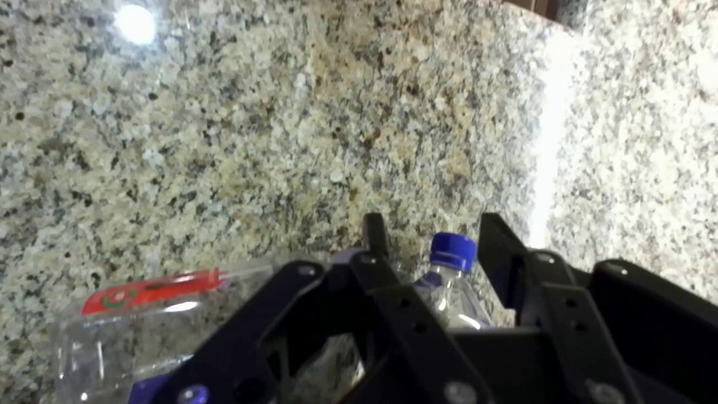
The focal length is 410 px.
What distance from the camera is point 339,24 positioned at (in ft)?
1.032

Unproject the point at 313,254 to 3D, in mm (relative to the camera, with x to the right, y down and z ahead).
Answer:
(-34, 36, 291)

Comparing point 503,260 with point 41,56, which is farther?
point 41,56

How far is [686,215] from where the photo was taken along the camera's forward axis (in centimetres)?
39.4

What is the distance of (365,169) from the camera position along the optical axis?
308 millimetres

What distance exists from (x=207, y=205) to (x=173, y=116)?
63 mm

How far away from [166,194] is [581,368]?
10.16 inches

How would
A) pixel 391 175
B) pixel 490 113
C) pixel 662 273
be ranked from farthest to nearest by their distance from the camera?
pixel 662 273 > pixel 490 113 > pixel 391 175

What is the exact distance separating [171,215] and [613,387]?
25.9cm

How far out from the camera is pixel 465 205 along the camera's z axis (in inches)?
12.94

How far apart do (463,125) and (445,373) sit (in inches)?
11.31

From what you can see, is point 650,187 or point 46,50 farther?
point 650,187

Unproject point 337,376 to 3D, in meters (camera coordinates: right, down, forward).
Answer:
(-0.017, 0.121, 0.286)

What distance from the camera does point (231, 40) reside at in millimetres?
291

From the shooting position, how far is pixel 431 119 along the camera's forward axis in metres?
0.328

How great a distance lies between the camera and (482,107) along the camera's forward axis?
0.343 meters

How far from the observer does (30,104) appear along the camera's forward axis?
25.2 centimetres

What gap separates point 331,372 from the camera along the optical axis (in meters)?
0.285

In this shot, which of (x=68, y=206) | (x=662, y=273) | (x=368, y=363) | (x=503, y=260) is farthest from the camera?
(x=662, y=273)

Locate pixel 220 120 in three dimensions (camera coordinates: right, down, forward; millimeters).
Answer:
(-97, -56, 283)

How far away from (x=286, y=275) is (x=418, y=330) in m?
0.044

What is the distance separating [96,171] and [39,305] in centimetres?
8.5

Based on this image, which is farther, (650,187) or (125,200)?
(650,187)
